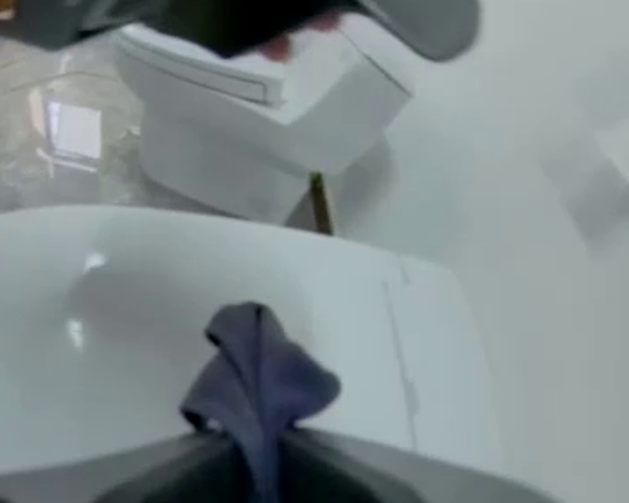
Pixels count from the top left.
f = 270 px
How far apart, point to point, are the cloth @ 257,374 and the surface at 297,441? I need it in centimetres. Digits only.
3.1
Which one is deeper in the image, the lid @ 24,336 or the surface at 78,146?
surface at 78,146
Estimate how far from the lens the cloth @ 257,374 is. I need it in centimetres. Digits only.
10.2
